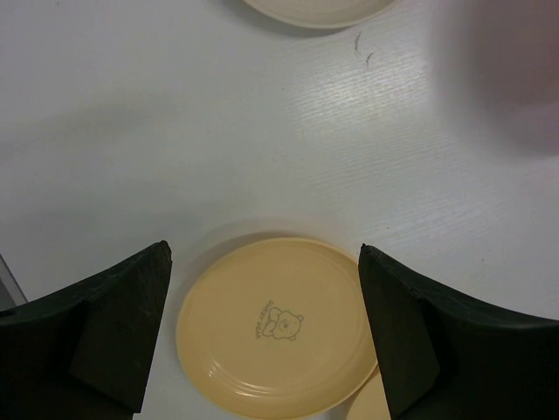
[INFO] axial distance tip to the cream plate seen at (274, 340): 1.5 in
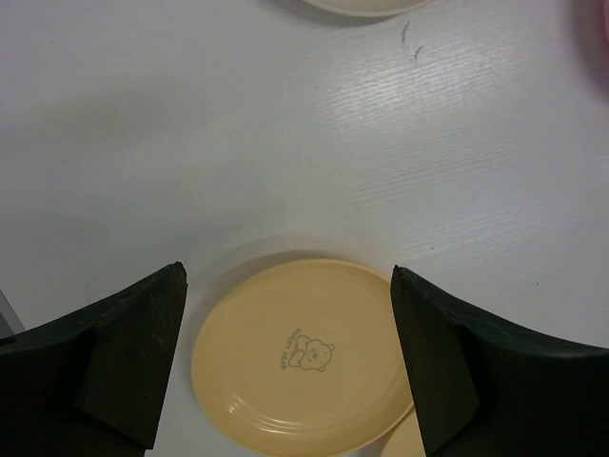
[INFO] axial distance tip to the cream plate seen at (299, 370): 1.4 in
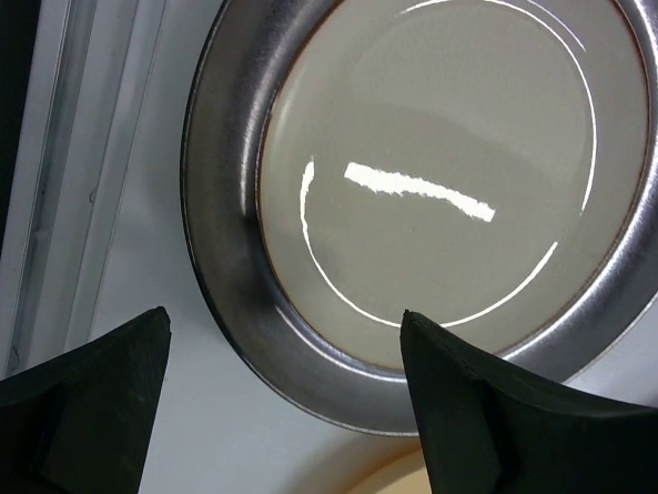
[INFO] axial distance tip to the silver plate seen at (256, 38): 2.4 in
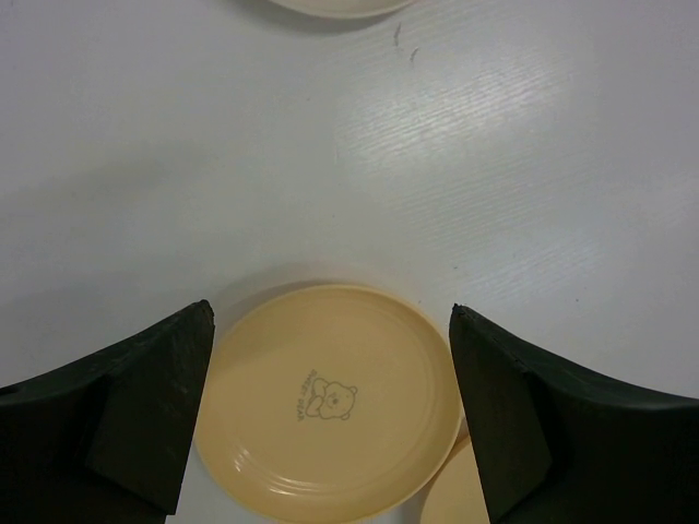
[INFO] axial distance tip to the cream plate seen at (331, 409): 1.7 in
